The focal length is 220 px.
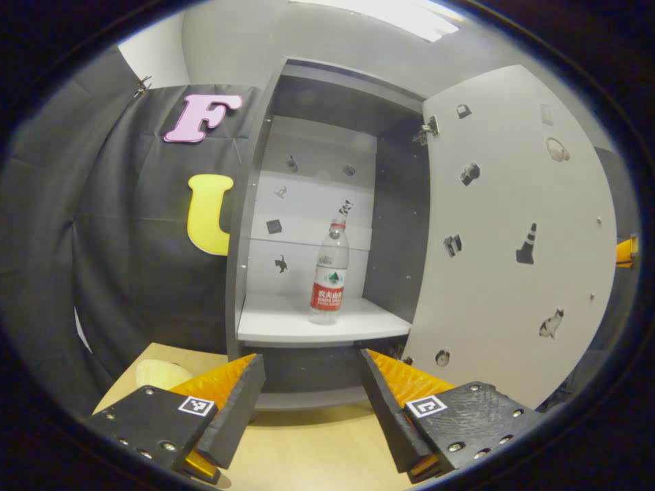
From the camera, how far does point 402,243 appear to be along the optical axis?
48.4 centimetres

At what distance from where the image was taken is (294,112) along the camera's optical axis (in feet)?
1.714

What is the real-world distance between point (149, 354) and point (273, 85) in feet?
3.063

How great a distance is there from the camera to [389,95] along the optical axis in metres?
0.366

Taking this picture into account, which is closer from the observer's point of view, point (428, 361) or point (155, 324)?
point (428, 361)

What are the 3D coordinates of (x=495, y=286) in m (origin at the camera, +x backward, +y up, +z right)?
(-0.225, -0.061, 0.229)

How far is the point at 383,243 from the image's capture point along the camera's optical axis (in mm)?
563

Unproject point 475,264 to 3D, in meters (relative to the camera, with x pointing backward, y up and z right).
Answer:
(-0.268, -0.030, 0.221)

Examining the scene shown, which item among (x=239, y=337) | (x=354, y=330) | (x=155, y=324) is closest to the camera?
(x=239, y=337)

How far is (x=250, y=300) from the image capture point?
1.580 ft

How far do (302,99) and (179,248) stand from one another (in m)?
0.612

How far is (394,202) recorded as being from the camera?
0.530 meters

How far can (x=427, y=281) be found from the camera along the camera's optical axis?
37.5 cm

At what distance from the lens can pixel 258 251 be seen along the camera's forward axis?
55.3 cm

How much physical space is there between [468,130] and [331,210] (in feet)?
1.396

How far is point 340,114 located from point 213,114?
21.09 inches

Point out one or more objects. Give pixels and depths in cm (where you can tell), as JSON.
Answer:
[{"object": "pale yellow rounded coaster", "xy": [163, 374], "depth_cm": 31.2}, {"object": "smooth white shelf", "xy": [285, 323], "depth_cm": 37.1}, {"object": "clear plastic water bottle", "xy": [330, 273]}, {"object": "tall grey cabinet", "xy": [258, 204]}, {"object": "pale wooden tabletop", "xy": [300, 450]}]

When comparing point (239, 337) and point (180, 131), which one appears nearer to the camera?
point (239, 337)
